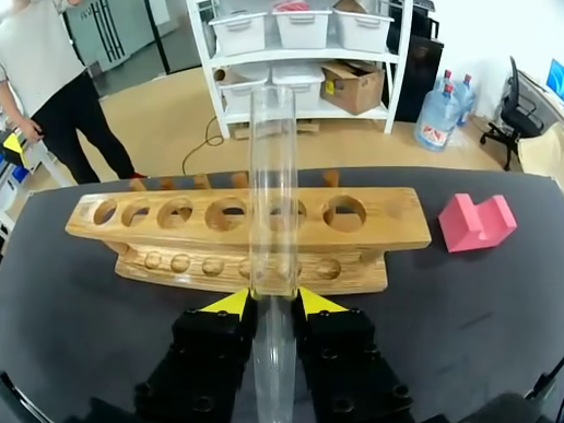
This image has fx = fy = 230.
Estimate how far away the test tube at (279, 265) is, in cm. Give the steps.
Real span ≈ 2.1 cm
Edges: (250, 265), (297, 265)
Apparent span = 297 - 250 = 47 px
Depth = focal length × real span / apparent span = 230 × 2.1 / 47 = 10.3 cm
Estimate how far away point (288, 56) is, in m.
1.049
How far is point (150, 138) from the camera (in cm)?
170.5
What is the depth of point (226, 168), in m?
1.376
